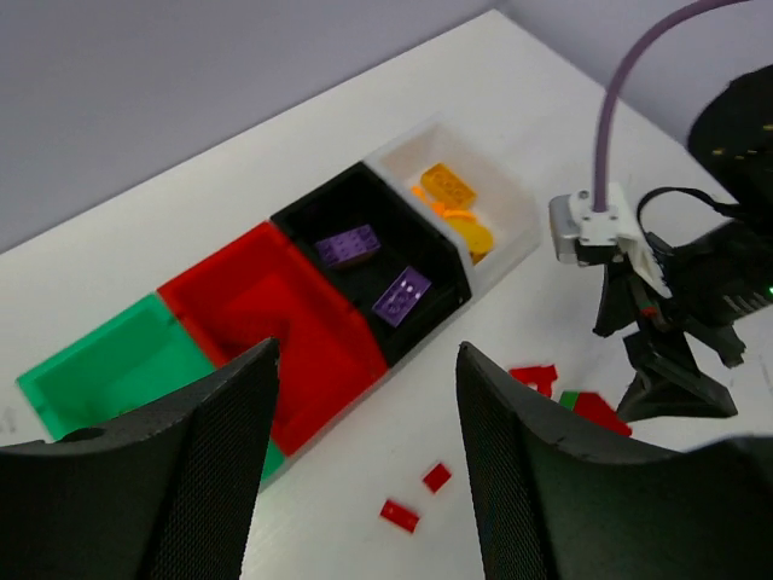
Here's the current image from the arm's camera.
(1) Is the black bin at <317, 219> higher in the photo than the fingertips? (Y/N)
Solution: Y.
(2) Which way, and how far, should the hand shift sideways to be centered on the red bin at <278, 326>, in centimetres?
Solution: Roughly 10.3 centimetres to the left for the red bin at <278, 326>.
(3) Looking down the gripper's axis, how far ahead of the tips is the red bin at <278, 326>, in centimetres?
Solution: 19.2 centimetres along the approach axis.
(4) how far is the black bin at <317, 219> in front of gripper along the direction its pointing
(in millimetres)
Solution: Around 295 millimetres to go.
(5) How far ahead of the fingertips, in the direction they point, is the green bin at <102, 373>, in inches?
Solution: I'd say 5.0 inches.
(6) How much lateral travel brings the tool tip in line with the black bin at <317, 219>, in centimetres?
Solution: From here, 6.9 centimetres to the left.
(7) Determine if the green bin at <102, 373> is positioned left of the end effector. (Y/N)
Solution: Y
